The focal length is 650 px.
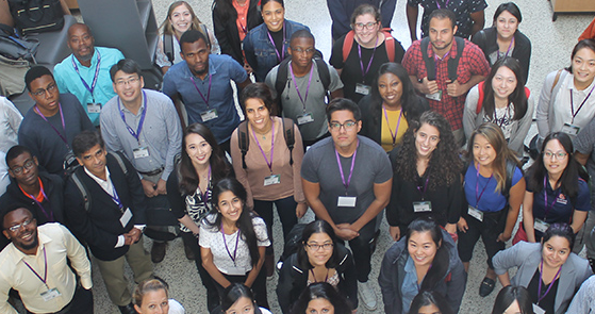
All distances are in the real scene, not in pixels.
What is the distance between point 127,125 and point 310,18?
3435 mm

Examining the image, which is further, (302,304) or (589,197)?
(589,197)

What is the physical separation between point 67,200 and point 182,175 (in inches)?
28.6

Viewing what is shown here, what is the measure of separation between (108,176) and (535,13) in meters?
5.13

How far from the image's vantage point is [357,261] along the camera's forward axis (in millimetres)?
4599

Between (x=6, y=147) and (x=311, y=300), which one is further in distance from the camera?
(x=6, y=147)

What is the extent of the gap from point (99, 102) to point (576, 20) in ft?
16.4

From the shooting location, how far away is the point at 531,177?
4.01 metres

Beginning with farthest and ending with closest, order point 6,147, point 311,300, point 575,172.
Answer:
point 6,147 > point 575,172 > point 311,300

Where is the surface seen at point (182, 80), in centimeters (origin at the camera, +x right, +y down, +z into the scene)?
(-84, -56, 474)

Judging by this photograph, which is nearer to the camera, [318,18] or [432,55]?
[432,55]

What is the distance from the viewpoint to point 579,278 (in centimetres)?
364

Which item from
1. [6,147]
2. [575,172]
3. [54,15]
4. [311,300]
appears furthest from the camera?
[54,15]

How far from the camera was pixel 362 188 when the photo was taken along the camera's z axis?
409cm

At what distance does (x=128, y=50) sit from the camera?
19.1ft

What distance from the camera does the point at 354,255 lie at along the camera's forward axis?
4583 mm

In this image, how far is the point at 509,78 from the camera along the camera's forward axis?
4197 millimetres

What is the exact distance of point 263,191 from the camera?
4399 mm

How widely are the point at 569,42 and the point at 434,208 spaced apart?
3.54 metres

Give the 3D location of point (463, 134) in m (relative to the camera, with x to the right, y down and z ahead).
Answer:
(1.24, -0.17, 4.86)

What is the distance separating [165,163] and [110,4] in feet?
5.49

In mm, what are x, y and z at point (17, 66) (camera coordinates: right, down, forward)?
(-2590, -838, 6046)

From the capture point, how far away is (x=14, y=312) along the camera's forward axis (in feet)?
12.6
